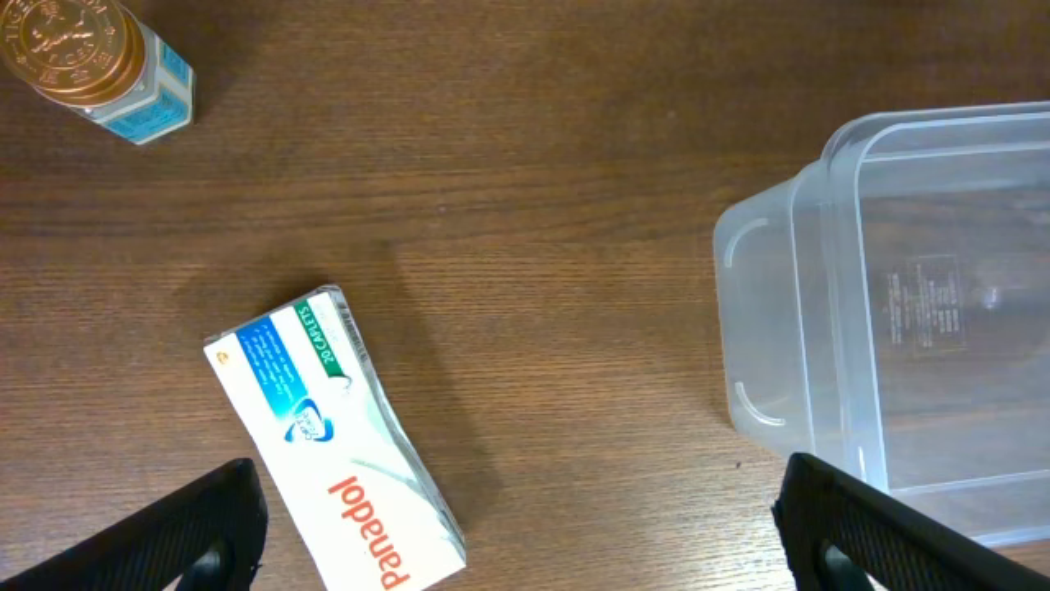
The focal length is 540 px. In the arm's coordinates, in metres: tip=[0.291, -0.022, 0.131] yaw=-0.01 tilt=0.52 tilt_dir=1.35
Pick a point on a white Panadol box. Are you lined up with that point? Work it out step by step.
White Panadol box: at (369, 511)
Going straight down, the gripper lands at: (485, 390)
Gap right in the picture: about -0.044 m
Gap up in the picture: about -0.040 m
Picture right, in the arm's axes = (cos(yaw), sin(yaw)) = (cos(-0.01), sin(-0.01)) = (1.000, -0.010)
Picture up, in the arm's axes = (-sin(yaw), cos(yaw)) = (0.010, 1.000)
Move = gap right * picture right + gap up * picture up = -0.044 * (1.000, -0.010) + (-0.040) * (0.010, 1.000) = (-0.044, -0.040) m
Goal = tip + move = (0.291, -0.022) + (-0.044, -0.040) = (0.247, -0.062) m
Distance to move = sqrt((-0.044)^2 + (-0.040)^2) = 0.059 m
Lined up (within 0.02 m)? 0.059 >= 0.02, so no
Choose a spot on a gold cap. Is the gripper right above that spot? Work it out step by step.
Gold cap: at (74, 43)
Going straight down, the gripper lands at: (485, 390)
Gap right in the picture: about -0.137 m
Gap up in the picture: about 0.118 m
Picture right, in the arm's axes = (cos(yaw), sin(yaw)) = (cos(-0.01), sin(-0.01)) = (1.000, -0.010)
Picture up, in the arm's axes = (-sin(yaw), cos(yaw)) = (0.010, 1.000)
Move = gap right * picture right + gap up * picture up = -0.137 * (1.000, -0.010) + 0.118 * (0.010, 1.000) = (-0.136, 0.119) m
Goal = tip + move = (0.291, -0.022) + (-0.136, 0.119) = (0.155, 0.097) m
Distance to move = sqrt((-0.136)^2 + 0.119^2) = 0.181 m
Lined up (within 0.02 m)? 0.181 >= 0.02, so no
